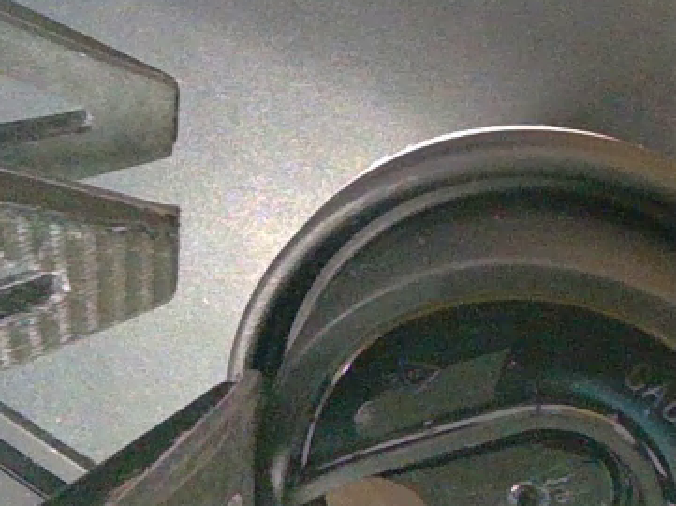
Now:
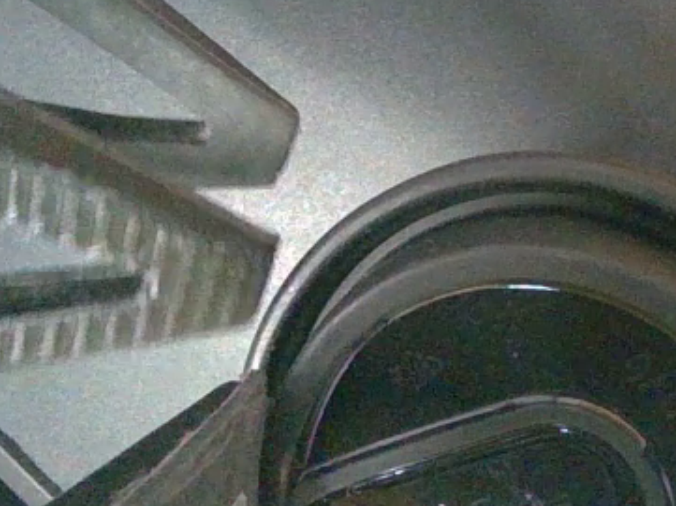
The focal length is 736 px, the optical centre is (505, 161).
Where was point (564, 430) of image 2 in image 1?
moved
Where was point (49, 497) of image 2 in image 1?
hidden
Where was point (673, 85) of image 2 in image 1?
[650, 6]
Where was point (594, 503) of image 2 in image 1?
moved
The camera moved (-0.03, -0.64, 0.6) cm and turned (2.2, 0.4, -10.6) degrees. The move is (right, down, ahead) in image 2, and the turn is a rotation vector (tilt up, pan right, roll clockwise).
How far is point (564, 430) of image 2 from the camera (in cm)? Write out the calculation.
Same point in image 1: it moved, so can't triangulate
Estimated depth: about 8.8 cm
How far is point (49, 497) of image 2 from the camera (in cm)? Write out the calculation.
Same point in image 1: hidden, so can't triangulate
Estimated depth: about 23.5 cm
